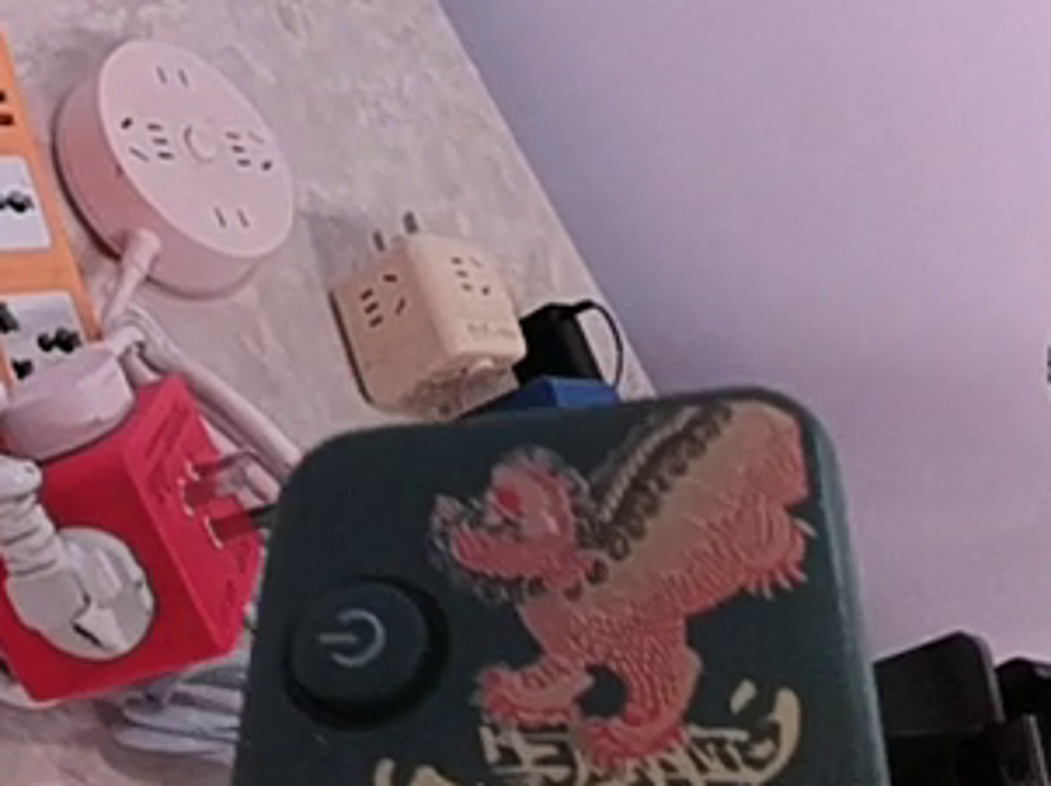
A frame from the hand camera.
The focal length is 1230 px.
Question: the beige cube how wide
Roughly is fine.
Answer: I'd estimate 74 mm.

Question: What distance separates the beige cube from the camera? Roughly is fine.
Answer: Around 503 mm.

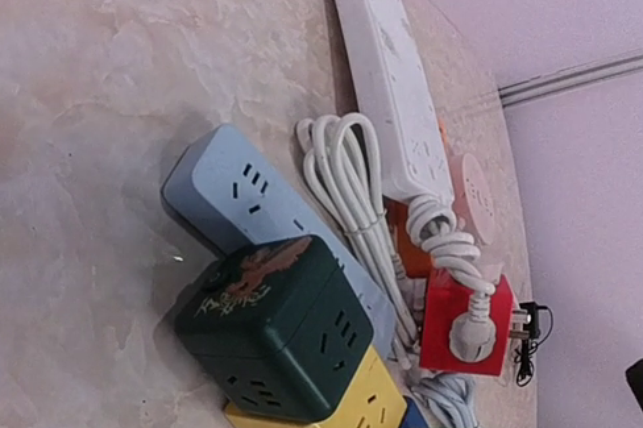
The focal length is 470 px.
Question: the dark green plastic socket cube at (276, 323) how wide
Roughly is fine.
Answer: I'd estimate 70 mm.

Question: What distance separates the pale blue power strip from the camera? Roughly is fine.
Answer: Around 207 mm.

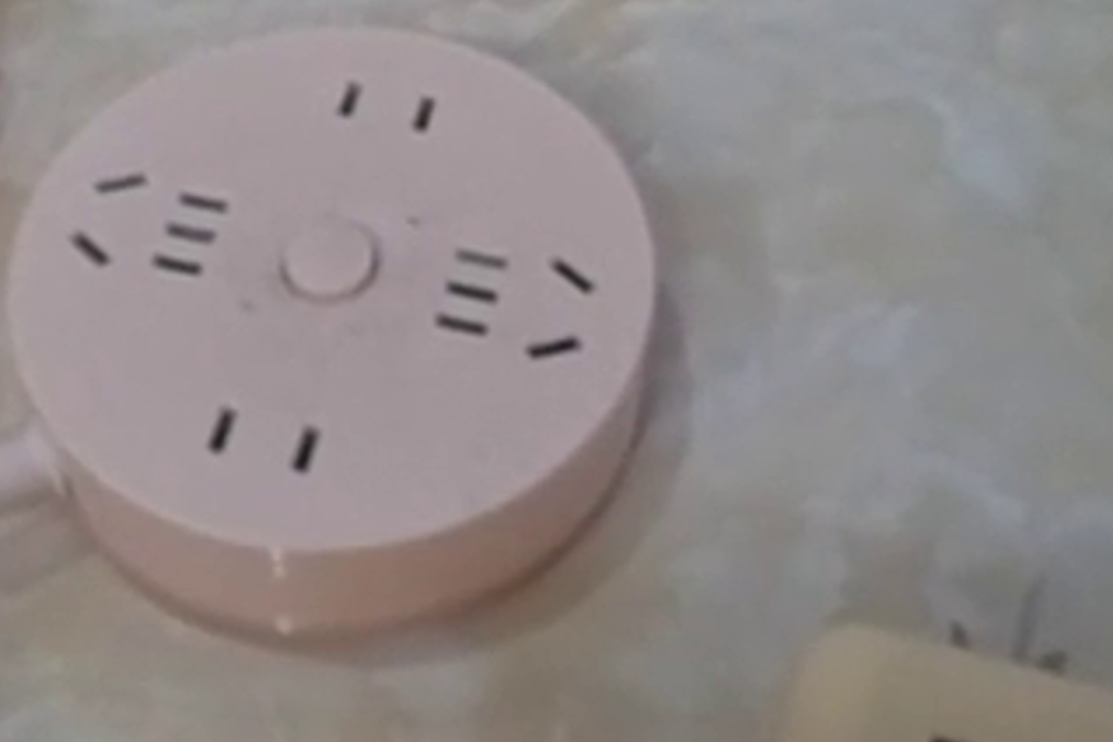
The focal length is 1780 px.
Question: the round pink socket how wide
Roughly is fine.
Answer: I'd estimate 96 mm.

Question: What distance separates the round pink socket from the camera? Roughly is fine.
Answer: Around 269 mm.

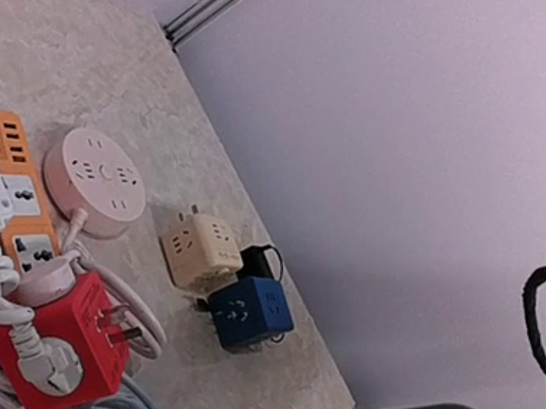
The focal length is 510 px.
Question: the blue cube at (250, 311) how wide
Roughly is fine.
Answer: I'd estimate 79 mm.

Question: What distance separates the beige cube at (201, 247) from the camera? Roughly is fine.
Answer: Around 485 mm.

